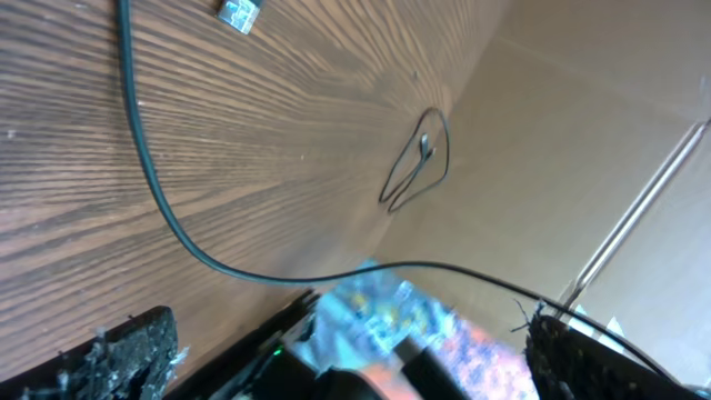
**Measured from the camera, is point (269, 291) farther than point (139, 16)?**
yes

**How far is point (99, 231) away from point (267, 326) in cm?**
31.0 cm

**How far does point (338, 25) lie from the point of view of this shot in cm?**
23.9 cm

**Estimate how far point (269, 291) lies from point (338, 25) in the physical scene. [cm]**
28.1 cm

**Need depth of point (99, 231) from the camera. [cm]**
16.0 cm

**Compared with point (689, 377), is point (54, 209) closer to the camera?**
yes

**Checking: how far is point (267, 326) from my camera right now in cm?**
43.7 cm

